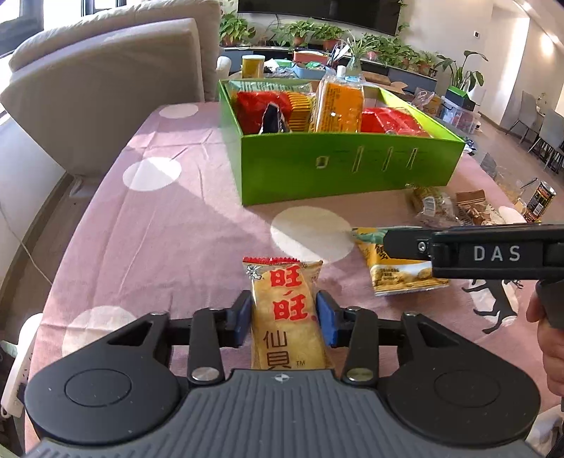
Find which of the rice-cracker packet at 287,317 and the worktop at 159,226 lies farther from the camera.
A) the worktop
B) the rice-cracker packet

A)

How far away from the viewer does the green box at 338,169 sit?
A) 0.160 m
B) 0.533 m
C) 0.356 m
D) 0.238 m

D)

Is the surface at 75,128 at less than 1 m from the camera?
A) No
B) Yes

B)

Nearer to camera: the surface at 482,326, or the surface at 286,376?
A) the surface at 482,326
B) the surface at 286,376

B)

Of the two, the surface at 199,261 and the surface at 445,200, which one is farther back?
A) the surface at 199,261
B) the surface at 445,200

B)

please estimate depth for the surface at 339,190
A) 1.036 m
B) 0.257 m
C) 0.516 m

B)

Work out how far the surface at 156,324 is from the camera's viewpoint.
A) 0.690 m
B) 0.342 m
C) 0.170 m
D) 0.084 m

D)

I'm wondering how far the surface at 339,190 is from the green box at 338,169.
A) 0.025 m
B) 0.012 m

A)

